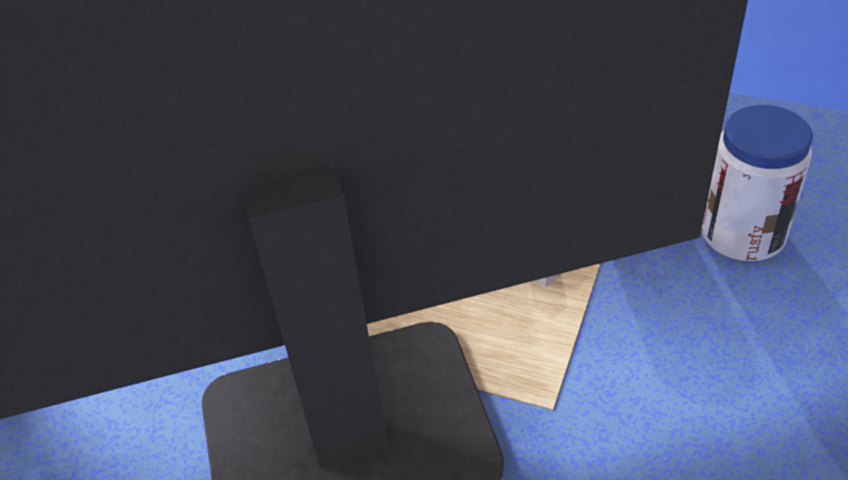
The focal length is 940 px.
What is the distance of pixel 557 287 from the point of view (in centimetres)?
84.4

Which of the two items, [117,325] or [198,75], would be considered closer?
[198,75]

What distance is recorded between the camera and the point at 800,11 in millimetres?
2528

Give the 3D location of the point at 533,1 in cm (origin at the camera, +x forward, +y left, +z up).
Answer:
(51.1, -6.0, 13.0)

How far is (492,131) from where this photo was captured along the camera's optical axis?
56.8 cm

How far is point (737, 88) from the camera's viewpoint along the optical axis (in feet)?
7.604

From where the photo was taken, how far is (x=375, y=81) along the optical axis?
0.519 meters

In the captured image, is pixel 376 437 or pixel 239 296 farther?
pixel 376 437

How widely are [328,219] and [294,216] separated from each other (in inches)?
0.81

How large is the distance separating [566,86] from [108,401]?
0.480 metres

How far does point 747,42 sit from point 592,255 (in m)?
1.985

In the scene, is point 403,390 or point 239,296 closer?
point 239,296

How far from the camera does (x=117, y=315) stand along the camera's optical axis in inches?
23.16

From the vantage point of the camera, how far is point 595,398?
76.2cm

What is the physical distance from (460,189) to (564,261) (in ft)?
0.390

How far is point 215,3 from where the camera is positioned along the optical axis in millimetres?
461

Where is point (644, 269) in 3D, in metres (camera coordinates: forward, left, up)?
(0.855, -0.201, -0.027)
